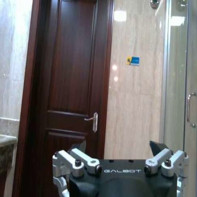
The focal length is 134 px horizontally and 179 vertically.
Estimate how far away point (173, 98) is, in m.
1.113
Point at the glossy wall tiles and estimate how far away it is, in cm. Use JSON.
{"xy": [120, 17], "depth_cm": 127.1}
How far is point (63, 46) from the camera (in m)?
1.371
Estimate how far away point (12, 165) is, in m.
1.195
